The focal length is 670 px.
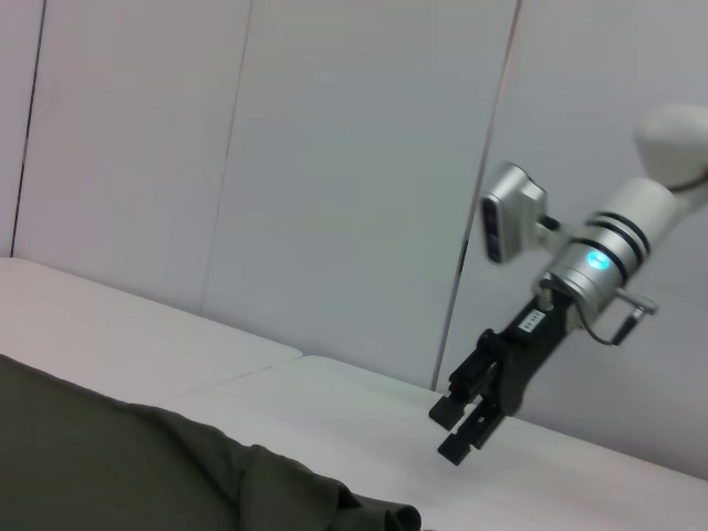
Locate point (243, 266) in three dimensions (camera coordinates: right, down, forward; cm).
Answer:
(-14.8, -0.5, 97.2)

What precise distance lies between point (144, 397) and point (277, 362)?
22.7 cm

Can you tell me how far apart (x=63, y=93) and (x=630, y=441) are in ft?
3.110

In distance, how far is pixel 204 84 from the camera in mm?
977

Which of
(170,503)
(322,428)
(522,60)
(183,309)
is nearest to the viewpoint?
(170,503)

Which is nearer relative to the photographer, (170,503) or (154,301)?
(170,503)

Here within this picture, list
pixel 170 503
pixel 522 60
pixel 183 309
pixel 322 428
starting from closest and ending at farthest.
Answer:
pixel 170 503 → pixel 322 428 → pixel 522 60 → pixel 183 309

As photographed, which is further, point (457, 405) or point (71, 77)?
point (71, 77)

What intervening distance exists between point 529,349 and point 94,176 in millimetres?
790

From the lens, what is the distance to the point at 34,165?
3.600 feet

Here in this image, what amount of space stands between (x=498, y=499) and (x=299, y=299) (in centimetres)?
44.0

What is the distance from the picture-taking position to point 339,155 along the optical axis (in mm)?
902

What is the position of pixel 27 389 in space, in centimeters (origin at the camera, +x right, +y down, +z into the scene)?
(-28.3, 10.7, 60.5)

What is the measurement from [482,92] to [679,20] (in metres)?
0.220

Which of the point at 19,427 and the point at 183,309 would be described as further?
the point at 183,309

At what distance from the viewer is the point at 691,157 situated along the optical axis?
559mm

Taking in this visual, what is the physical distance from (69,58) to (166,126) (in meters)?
0.210

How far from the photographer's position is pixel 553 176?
79.4 cm

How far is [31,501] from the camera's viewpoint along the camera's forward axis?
43.4 centimetres

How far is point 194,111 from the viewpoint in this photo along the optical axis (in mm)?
987

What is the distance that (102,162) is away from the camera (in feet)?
3.457

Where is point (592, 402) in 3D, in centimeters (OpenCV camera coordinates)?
(28.6, 15.4, 78.9)

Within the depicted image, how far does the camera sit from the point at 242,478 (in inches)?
19.41
